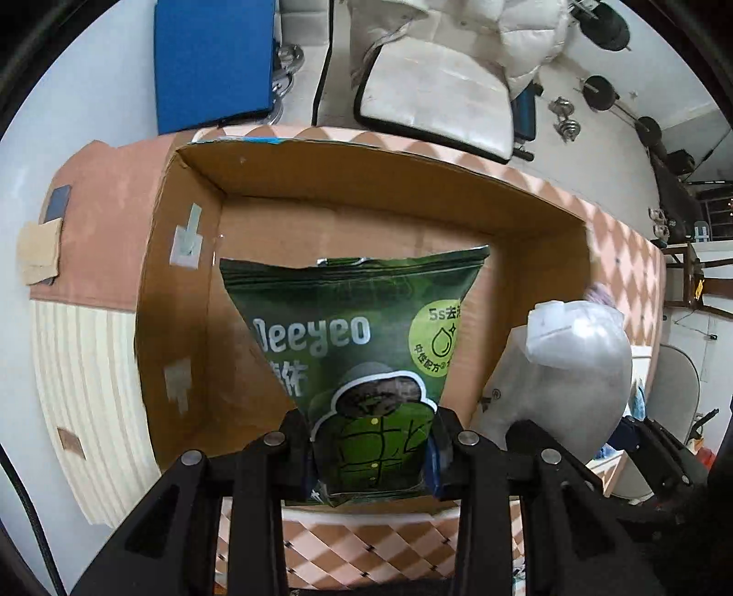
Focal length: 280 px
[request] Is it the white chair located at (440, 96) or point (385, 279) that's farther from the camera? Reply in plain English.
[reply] The farther one is the white chair located at (440, 96).
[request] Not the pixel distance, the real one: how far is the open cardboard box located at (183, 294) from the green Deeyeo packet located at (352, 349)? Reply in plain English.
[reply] They're about 19.1 cm apart.
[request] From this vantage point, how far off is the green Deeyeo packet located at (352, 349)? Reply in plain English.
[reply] 7.1 cm.
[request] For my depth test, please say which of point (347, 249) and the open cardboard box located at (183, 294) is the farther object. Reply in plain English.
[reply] That would be point (347, 249).
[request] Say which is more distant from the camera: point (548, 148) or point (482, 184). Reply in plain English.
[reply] That's point (548, 148).
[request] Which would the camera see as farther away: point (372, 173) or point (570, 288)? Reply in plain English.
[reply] That would be point (570, 288).
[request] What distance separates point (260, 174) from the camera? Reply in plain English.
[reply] About 18.0 cm.
